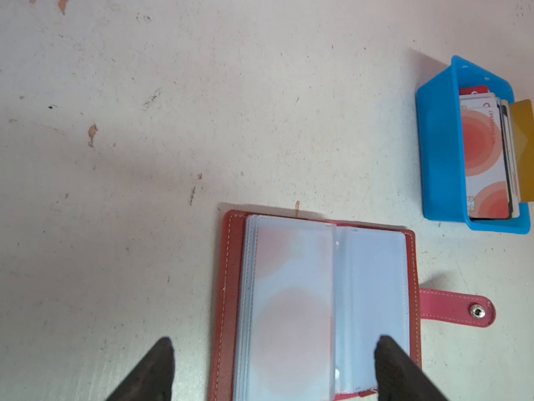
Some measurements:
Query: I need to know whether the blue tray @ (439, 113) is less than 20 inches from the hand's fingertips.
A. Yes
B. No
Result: A
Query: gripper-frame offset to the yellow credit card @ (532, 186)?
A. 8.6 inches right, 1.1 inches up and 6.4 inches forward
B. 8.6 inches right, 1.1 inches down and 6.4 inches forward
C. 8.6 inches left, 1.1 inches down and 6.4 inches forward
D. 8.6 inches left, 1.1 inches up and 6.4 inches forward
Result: B
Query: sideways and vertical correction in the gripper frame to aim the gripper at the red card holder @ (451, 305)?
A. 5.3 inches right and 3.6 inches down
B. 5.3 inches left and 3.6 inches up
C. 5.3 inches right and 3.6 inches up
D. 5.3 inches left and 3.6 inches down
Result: A
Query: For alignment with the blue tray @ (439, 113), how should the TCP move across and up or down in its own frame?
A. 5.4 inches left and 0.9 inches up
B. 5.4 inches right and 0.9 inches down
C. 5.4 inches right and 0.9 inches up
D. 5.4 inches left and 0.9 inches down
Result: C
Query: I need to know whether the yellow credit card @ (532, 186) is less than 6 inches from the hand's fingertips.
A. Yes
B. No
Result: B
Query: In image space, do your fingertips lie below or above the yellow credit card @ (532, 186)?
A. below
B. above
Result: A
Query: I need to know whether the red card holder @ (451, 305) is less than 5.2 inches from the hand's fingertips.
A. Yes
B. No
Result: B
